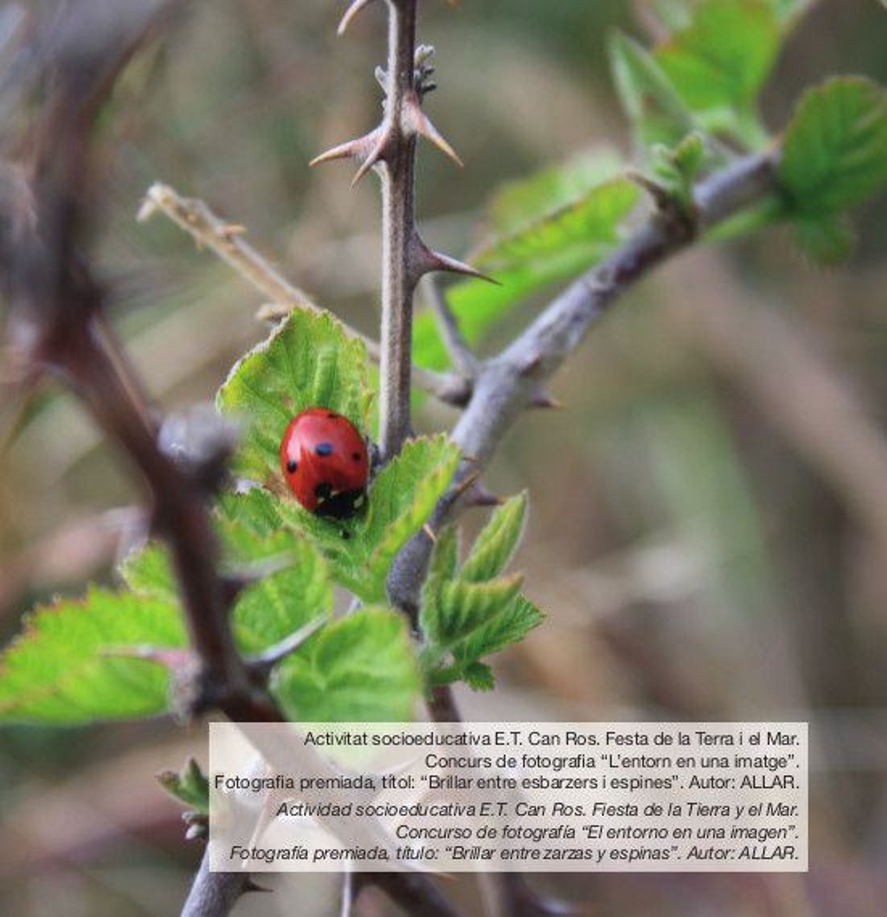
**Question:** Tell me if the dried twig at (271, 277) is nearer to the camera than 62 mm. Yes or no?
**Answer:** no

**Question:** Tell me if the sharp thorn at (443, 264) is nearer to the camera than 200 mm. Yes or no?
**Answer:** yes

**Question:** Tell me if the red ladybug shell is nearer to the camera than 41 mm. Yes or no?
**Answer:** no

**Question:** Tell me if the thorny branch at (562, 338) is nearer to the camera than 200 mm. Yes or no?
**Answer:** yes

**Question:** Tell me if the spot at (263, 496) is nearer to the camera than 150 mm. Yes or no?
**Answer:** yes

